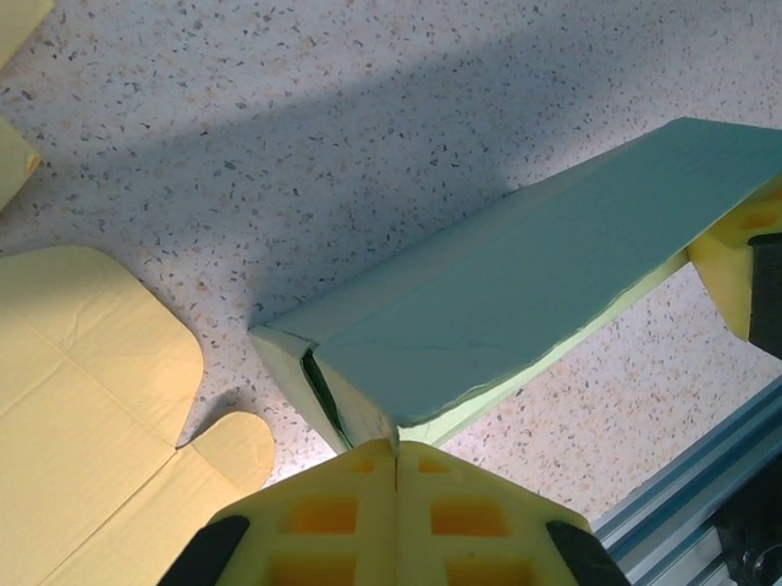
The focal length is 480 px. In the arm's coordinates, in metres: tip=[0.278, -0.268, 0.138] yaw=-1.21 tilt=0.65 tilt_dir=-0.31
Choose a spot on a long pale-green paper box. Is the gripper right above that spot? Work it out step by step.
Long pale-green paper box: pixel (513, 294)
Going straight down, the gripper lands at: (295, 389)
Error right in the picture ~ 0.034 m
Error up in the picture ~ 0.034 m
Picture right, in the arm's axes = (cos(yaw), sin(yaw)) = (cos(-1.21), sin(-1.21)) = (0.353, -0.936)
Picture up, in the arm's axes = (-sin(yaw), cos(yaw)) = (0.936, 0.353)
Move = error right * picture right + error up * picture up = 0.034 * (0.353, -0.936) + 0.034 * (0.936, 0.353) = (0.044, -0.020) m
New position = tip + move = (0.278, -0.268) + (0.044, -0.020) = (0.322, -0.288) m
Length of the move = sqrt(0.044**2 + (-0.020)**2) = 0.048 m
Lined up (within 0.02 m)? 0.048 >= 0.02, so no
